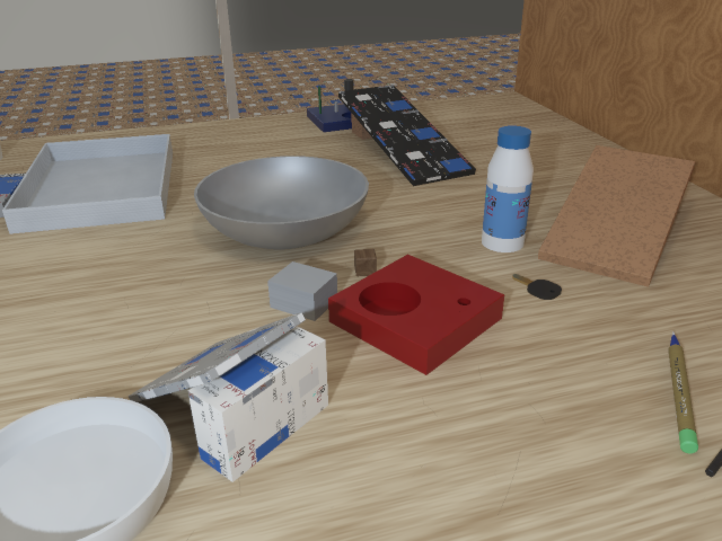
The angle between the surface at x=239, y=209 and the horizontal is 36 deg.
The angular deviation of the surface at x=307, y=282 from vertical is 90 deg.
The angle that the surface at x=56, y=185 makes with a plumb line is 90 deg.
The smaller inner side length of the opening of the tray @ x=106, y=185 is 15.5 cm.
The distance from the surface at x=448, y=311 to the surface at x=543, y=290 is 11.4 cm.
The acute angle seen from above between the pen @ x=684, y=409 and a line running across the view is 72 deg.
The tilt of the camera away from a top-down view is 60 deg.
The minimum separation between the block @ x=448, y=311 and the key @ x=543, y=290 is 4.9 cm.
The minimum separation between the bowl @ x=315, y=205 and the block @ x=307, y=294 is 3.3 cm.
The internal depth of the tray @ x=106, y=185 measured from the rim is 2.5 cm.
